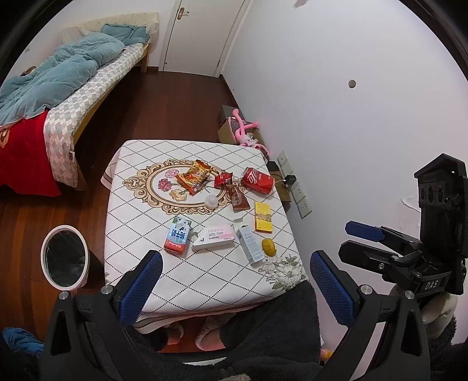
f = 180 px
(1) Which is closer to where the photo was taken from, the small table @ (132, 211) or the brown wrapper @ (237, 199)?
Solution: The small table.
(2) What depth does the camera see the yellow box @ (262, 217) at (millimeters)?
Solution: 557 mm.
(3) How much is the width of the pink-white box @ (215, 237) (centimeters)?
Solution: 5.3 cm.
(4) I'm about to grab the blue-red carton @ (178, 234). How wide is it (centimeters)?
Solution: 5.3 cm.
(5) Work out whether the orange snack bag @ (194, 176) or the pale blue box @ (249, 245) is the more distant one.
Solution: The orange snack bag.
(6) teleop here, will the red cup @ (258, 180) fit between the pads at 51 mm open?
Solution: No.
